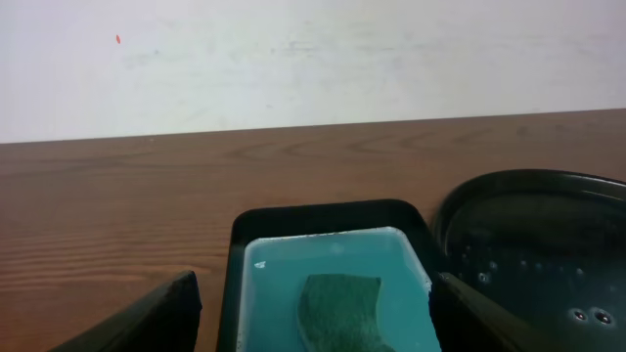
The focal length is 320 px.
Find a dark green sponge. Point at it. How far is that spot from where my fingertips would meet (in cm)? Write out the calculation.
Where the fingertips would meet: pixel (312, 289), depth ≈ 9.5 cm
Dark green sponge: pixel (337, 303), depth ≈ 24.2 cm
Ahead = object depth - fingertip depth = 24.2 - 9.5 = 14.7 cm
Right of the fingertips ≈ 1.8 cm
Down from the fingertips ≈ 6.3 cm
Distance = sqrt(ahead^2 + right^2 + down^2) = sqrt(14.7^2 + 1.8^2 + 6.3^2) = 16.1 cm
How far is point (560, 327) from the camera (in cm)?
25.5
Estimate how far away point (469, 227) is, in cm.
35.9
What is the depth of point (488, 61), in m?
0.607
